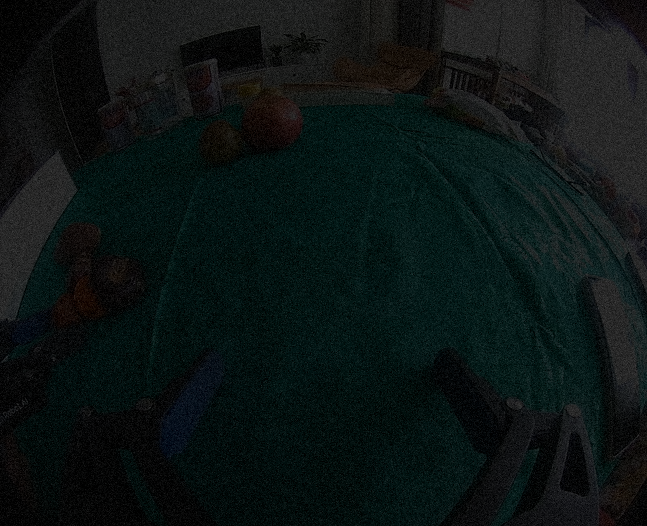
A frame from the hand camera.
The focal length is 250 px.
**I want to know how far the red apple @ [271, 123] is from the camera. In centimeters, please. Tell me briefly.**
I'd say 20.7 cm.

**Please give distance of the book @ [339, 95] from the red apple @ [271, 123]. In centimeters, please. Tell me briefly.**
~22.9 cm

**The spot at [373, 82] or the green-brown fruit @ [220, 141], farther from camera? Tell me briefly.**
The spot at [373, 82] is the farther one.

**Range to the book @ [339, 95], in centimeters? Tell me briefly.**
Somewhere near 34.6 cm.

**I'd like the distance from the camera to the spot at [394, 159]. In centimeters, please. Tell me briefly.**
22.6 cm from the camera.

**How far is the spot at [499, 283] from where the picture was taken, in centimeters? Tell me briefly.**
The spot at [499, 283] sits about 13.7 cm away.

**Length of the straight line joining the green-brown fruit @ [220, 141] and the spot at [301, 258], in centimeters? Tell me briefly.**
Around 16.2 cm, point to point.

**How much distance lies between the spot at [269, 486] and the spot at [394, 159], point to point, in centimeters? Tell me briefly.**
It's about 27.4 cm.

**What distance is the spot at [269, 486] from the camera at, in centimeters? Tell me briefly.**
Close to 7.6 cm.

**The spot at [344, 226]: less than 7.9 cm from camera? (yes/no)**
No.

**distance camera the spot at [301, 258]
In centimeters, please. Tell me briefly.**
The spot at [301, 258] sits about 14.9 cm away.

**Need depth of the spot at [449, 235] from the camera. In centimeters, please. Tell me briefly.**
Close to 16.2 cm.

